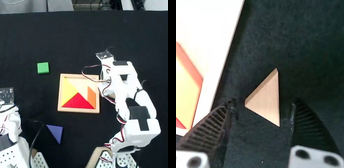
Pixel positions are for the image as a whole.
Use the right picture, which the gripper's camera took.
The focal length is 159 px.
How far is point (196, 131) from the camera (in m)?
0.093
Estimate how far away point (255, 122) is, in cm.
13.8
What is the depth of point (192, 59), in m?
0.112
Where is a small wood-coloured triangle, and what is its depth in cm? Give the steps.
Pixel: (266, 98)
Edge pixels: (246, 98), (279, 97)
Size in pixels = √((279 − 246)² + (98 − 97)²) = 33 px
Actual size ≈ 2.6 cm
Depth = focal length × actual size / size in pixels = 159 × 2.6 / 33 = 12.5 cm
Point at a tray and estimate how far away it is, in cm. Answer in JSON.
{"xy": [207, 28], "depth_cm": 10.0}
